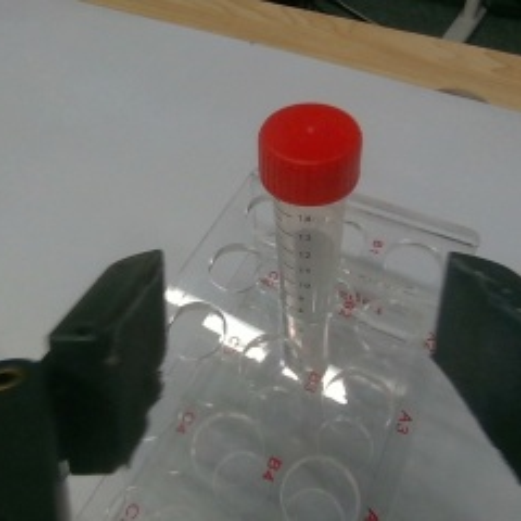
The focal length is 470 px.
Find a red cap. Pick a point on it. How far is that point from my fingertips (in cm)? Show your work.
Where the fingertips would meet: at (292, 287), depth ≈ 11.2 cm
Red cap: at (309, 135), depth ≈ 9.2 cm
Forward = object depth - fingertip depth = 9.2 - 11.2 = -2.0 cm
Right of the fingertips ≈ 0.2 cm
Down from the fingertips ≈ -3.1 cm
Distance = √(forward² + right² + down²) = √((-2.0)² + 0.2² + (-3.1)²) = 3.7 cm
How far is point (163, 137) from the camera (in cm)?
29.4
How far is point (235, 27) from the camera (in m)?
0.406
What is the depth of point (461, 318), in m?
0.087
